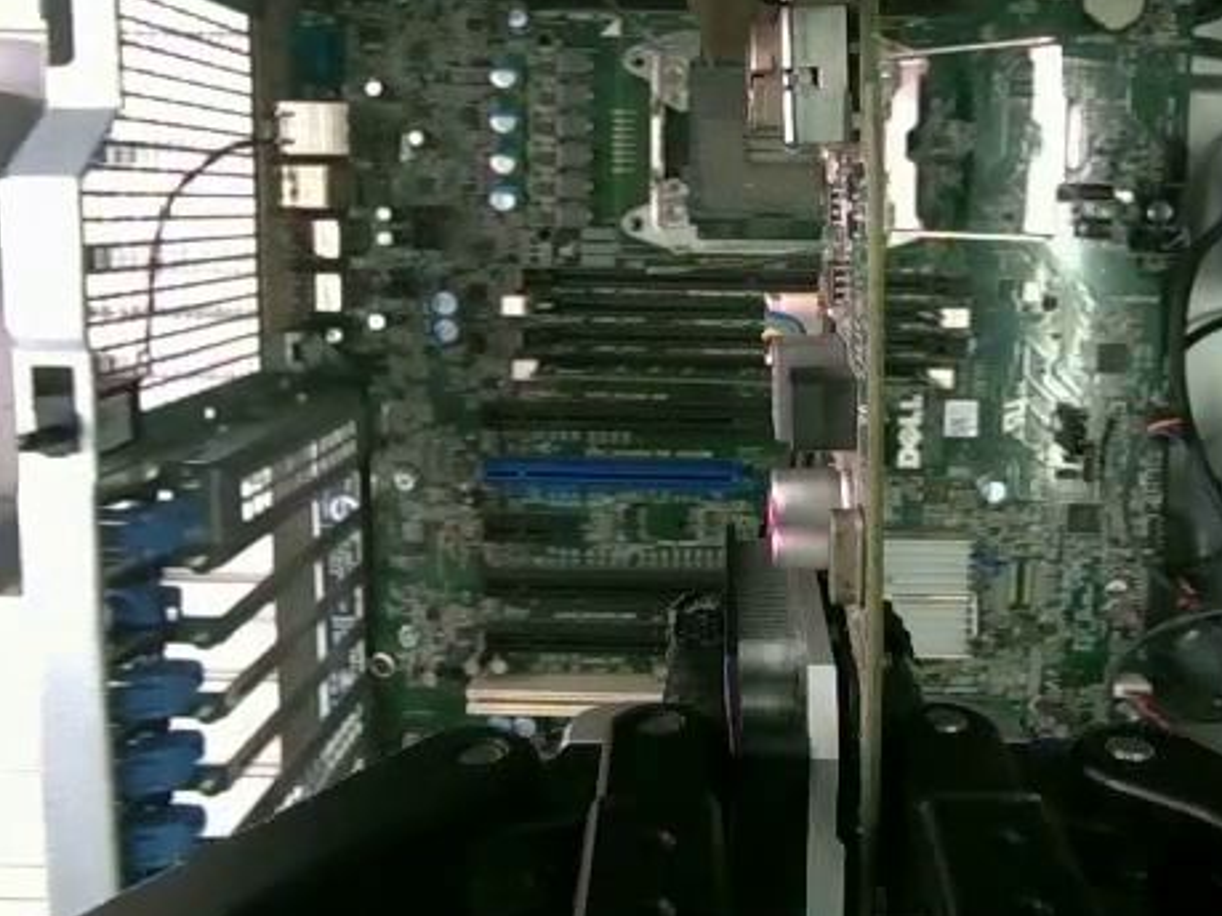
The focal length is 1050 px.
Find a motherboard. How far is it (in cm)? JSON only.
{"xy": [568, 246], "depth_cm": 36.5}
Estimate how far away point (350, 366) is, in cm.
36.9
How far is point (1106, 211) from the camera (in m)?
0.360
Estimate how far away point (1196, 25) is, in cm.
36.1
